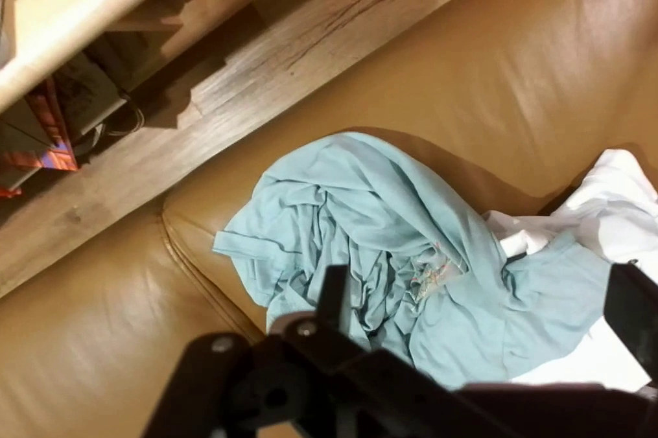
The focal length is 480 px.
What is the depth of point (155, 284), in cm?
54.8
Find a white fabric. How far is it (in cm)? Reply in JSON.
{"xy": [620, 218], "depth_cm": 43.6}
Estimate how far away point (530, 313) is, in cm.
44.3
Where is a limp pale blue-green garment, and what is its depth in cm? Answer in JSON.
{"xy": [350, 206], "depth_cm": 45.0}
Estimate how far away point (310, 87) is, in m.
0.91
